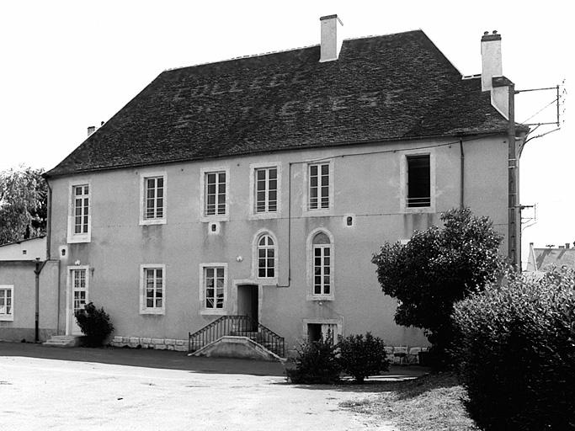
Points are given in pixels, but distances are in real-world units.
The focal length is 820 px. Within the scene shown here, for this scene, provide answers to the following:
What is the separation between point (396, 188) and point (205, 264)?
7774mm

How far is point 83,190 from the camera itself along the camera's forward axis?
33445 millimetres

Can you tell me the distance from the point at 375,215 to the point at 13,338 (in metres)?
16.9

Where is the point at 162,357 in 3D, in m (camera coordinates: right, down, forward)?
(-4.24, 4.82, 27.75)

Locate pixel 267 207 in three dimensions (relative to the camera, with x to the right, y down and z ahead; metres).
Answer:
(-0.71, -0.28, 28.82)

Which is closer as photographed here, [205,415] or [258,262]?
[205,415]

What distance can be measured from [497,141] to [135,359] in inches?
528

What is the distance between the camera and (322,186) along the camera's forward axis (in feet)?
91.2

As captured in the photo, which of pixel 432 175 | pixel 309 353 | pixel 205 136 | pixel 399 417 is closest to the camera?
pixel 399 417

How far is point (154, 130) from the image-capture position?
32.6 metres

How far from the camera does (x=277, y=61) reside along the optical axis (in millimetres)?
32779

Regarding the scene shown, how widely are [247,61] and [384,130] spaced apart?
9.13 metres

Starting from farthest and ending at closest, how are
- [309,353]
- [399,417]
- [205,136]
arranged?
[205,136]
[309,353]
[399,417]

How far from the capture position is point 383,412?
13964 millimetres

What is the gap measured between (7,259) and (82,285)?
26.7ft

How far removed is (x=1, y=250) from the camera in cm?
3984

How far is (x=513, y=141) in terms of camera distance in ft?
73.9

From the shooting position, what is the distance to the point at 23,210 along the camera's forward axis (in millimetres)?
56972

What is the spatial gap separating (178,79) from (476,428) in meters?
26.2

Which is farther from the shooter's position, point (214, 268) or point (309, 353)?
point (214, 268)

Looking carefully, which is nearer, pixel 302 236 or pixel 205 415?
pixel 205 415

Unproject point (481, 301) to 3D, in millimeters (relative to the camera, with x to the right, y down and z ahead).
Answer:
(2582, 1151, 10916)

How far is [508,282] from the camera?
12.1 meters
